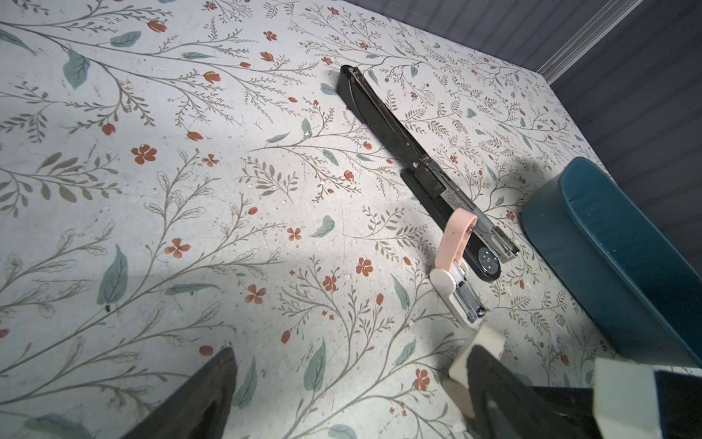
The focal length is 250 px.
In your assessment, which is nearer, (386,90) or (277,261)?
(277,261)

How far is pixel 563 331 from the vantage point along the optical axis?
286 mm

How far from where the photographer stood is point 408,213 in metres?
0.27

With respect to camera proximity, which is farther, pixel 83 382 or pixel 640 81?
pixel 640 81

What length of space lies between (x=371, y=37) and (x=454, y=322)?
41.0cm

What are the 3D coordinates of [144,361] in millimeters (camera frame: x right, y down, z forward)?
(-122, 78, 145)

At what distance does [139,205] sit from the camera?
0.18 m

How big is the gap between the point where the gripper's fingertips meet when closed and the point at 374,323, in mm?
117

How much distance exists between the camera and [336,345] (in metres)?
0.19

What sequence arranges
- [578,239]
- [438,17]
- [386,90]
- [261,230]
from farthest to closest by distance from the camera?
[438,17]
[386,90]
[578,239]
[261,230]

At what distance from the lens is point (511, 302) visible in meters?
0.27

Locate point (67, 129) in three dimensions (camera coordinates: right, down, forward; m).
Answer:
(-0.208, -0.061, 0.180)

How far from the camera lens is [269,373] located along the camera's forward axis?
0.17 meters

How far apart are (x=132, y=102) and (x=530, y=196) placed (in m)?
0.50

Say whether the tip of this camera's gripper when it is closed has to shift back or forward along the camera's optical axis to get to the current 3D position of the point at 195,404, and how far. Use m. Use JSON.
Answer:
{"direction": "back", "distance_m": 0.024}

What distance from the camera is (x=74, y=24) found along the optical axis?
0.711 ft

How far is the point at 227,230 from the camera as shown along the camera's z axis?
0.19 meters

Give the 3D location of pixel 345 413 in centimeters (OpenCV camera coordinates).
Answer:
(-0.4, 12.6, 17.1)

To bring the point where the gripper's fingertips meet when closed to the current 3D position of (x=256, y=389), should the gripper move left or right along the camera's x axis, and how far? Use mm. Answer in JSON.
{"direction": "left", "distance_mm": 60}

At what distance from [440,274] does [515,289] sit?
4.85 inches

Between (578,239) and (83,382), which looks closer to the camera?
(83,382)

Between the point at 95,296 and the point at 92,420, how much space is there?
6.1 centimetres

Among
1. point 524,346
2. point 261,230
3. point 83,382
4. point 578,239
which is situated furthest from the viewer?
point 578,239

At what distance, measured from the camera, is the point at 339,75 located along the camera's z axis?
300mm

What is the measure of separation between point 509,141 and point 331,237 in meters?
0.39

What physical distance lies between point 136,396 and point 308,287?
11.2cm

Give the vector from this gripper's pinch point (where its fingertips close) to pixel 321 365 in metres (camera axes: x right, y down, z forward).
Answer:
(-0.021, 0.048, 0.084)
